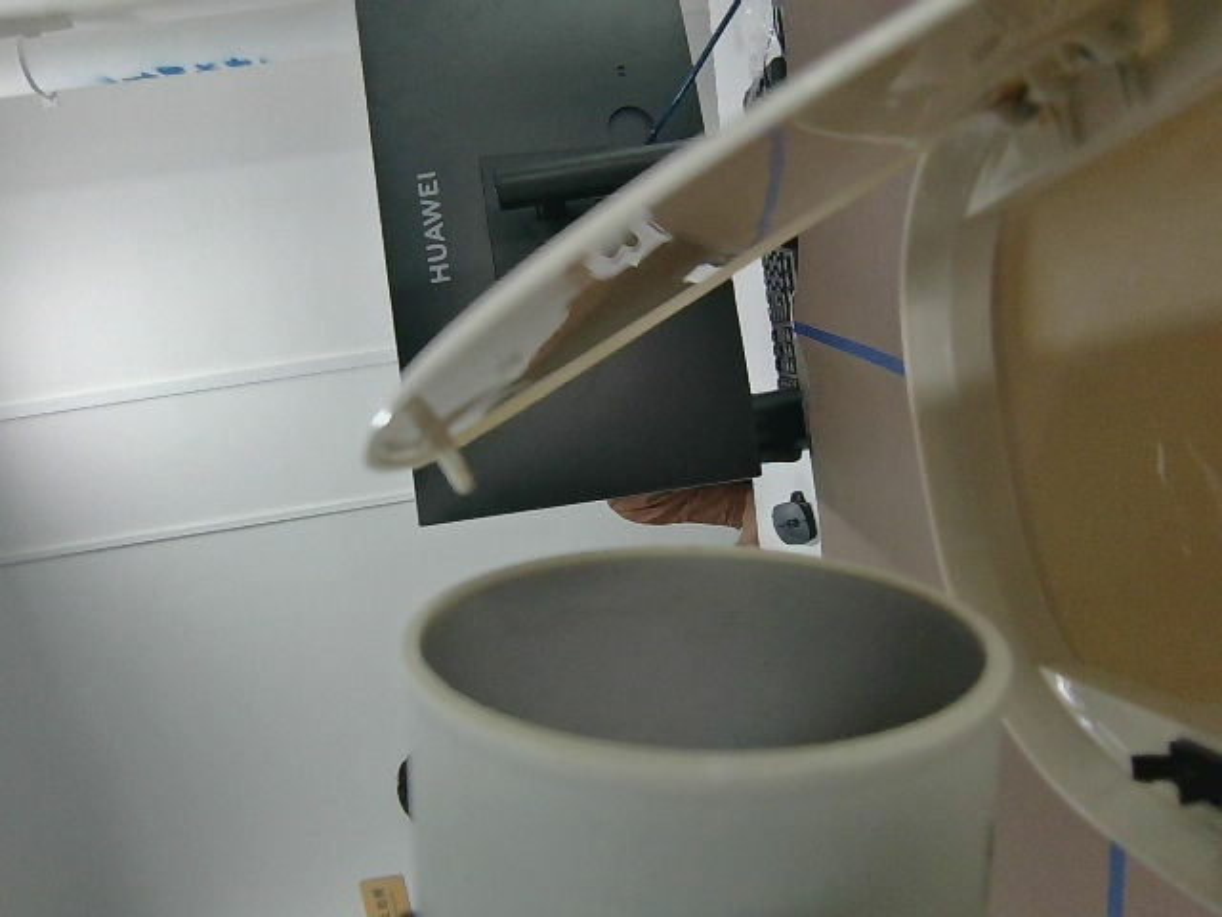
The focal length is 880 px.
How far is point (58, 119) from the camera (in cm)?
239.9
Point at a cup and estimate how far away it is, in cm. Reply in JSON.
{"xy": [659, 734], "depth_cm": 15.5}
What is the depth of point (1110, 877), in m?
0.395
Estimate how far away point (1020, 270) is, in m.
0.176
